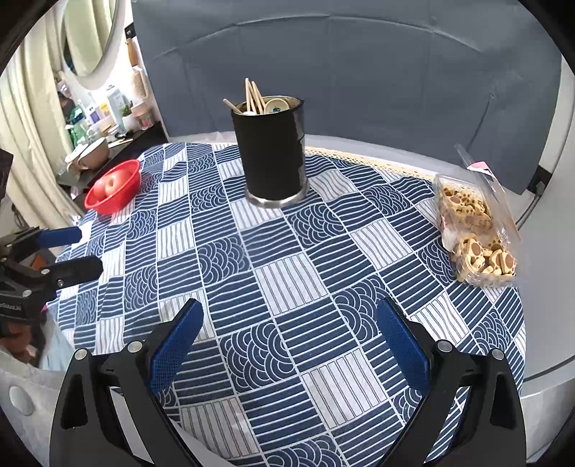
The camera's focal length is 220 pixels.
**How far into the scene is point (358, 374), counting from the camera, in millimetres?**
198 millimetres

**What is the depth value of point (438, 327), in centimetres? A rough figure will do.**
21 centimetres

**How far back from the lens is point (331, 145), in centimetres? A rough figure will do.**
49 centimetres

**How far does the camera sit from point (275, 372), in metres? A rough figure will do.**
0.21 metres

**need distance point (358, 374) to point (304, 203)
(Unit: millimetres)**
265 millimetres

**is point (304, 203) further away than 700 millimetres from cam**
No

